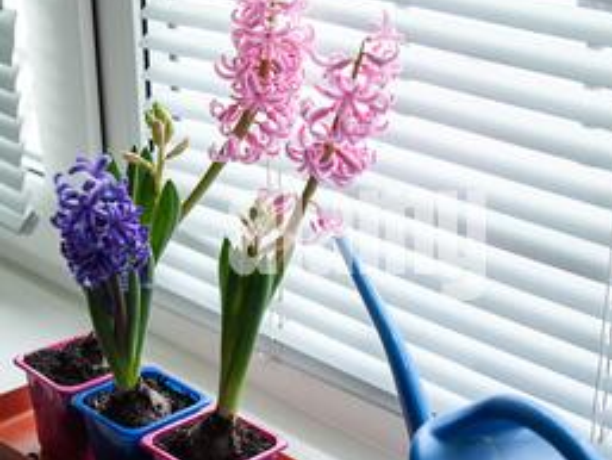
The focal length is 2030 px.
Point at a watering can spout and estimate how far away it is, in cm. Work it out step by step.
Location: (389, 344)
Opposite edges: (344, 239), (422, 423)
Apparent size = √((422 - 344)² + (423 - 239)²) = 200 px
Physical size ≈ 12.4 cm
Depth = focal length × physical size / apparent size = 2030 × 12.4 / 200 = 125.9 cm
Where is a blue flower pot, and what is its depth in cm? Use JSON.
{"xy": [127, 446], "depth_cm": 135.8}
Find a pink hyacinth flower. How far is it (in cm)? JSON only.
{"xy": [263, 63], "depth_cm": 125.3}
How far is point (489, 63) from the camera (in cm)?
132.1
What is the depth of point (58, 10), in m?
1.612
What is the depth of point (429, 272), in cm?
138.2
